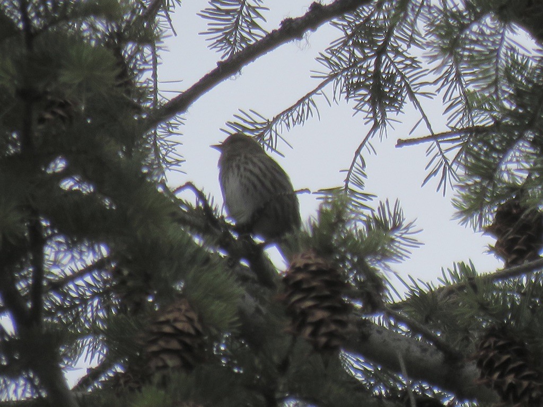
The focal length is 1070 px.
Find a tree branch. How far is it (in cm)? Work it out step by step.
Pixel: (417, 361)
Opposite edges: (353, 334), (499, 398)
Apparent size = √((499 − 353)² + (398 − 334)²) = 159 px
True size ≈ 14.9 cm
Depth = focal length × true size ÷ apparent size = 1070 × 14.9 ÷ 159 = 100.3 cm
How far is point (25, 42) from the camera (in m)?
0.714
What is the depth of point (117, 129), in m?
0.773
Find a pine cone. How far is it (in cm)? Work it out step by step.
Pixel: (316, 301)
Opposite edges: (303, 253), (330, 349)
Apparent size = √((330 − 303)² + (349 − 253)²) = 100 px
True size ≈ 7.0 cm
Depth = focal length × true size ÷ apparent size = 1070 × 7.0 ÷ 100 = 74.9 cm
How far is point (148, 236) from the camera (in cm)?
72.0
